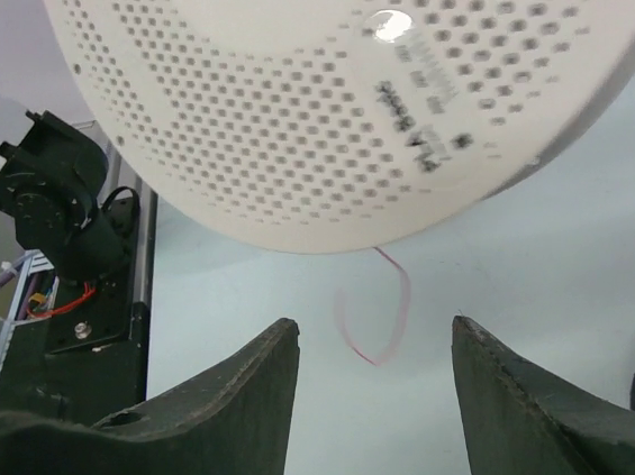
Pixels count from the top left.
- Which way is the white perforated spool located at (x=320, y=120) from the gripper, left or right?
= left
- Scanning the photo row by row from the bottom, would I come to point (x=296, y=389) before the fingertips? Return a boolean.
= True
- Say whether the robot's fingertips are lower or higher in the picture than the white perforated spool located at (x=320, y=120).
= Lower
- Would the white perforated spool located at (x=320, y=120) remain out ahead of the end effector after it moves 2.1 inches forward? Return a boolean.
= False
